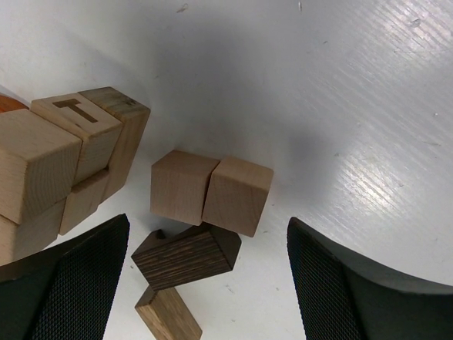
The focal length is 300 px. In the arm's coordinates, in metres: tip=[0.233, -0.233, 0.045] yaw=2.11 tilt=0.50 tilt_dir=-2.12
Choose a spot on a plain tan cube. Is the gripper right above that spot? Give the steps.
Plain tan cube: pixel (181, 175)
Spot straight below the gripper: (213, 209)
Error right in the image ≈ -0.018 m
Error up in the image ≈ 0.017 m
Image right, in the arm's axes = (cos(yaw), sin(yaw)) = (cos(2.11), sin(2.11)) = (-0.513, 0.858)
Image up, in the arm's axes = (-sin(yaw), cos(yaw)) = (-0.858, -0.513)
Move = error right × image right + error up × image up = -0.018 × (-0.513, 0.858) + 0.017 × (-0.858, -0.513) = (-0.005, -0.024) m
New position = tip + move = (0.233, -0.233) + (-0.005, -0.024) = (0.228, -0.257) m
Distance to move = √((-0.005)² + (-0.024)²) = 0.025 m
Lined up (within 0.02 m)? 0.025 ≥ 0.02, so no
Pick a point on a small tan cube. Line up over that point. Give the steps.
Small tan cube: pixel (71, 111)
Spot straight below the gripper: (213, 209)
Error right in the image ≈ -0.062 m
Error up in the image ≈ 0.051 m
Image right, in the arm's axes = (cos(yaw), sin(yaw)) = (cos(2.11), sin(2.11)) = (-0.513, 0.858)
Image up, in the arm's axes = (-sin(yaw), cos(yaw)) = (-0.858, -0.513)
Move = error right × image right + error up × image up = -0.062 × (-0.513, 0.858) + 0.051 × (-0.858, -0.513) = (-0.012, -0.079) m
New position = tip + move = (0.233, -0.233) + (-0.012, -0.079) = (0.221, -0.312) m
Distance to move = √((-0.012)² + (-0.079)²) = 0.080 m
Lined up before moving (within 0.02 m)? 0.080 ≥ 0.02, so no
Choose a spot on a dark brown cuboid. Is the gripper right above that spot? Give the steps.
Dark brown cuboid: pixel (203, 252)
Spot straight below the gripper: (213, 209)
Error right in the image ≈ -0.007 m
Error up in the image ≈ -0.029 m
Image right, in the arm's axes = (cos(yaw), sin(yaw)) = (cos(2.11), sin(2.11)) = (-0.513, 0.858)
Image up, in the arm's axes = (-sin(yaw), cos(yaw)) = (-0.858, -0.513)
Move = error right × image right + error up × image up = -0.007 × (-0.513, 0.858) + (-0.029) × (-0.858, -0.513) = (0.028, 0.009) m
New position = tip + move = (0.233, -0.233) + (0.028, 0.009) = (0.261, -0.224) m
Distance to move = √(0.028² + 0.009²) = 0.029 m
Lined up (within 0.02 m)? 0.029 ≥ 0.02, so no
